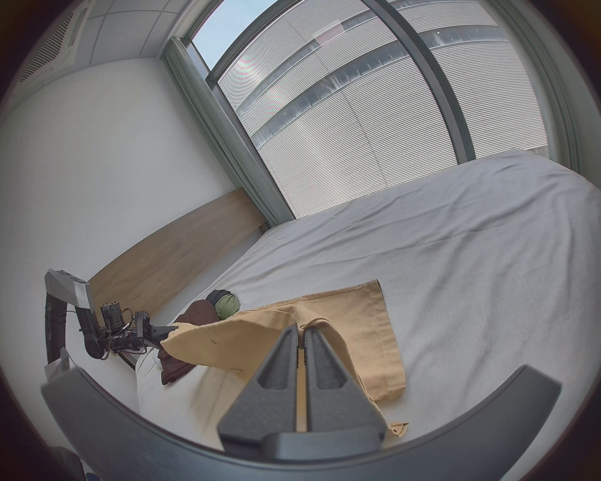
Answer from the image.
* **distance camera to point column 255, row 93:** 100.6 cm
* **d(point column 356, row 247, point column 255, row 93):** 140.7 cm
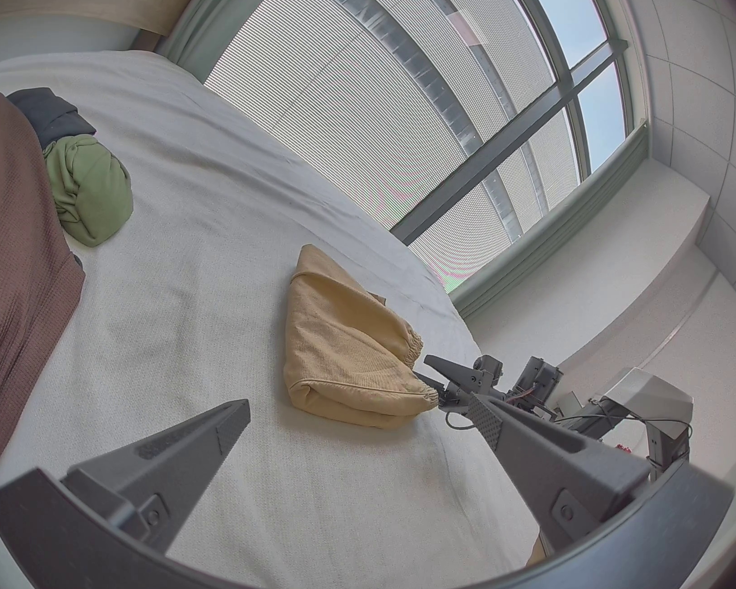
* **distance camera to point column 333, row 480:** 18.7 cm
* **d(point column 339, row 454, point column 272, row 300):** 19.1 cm
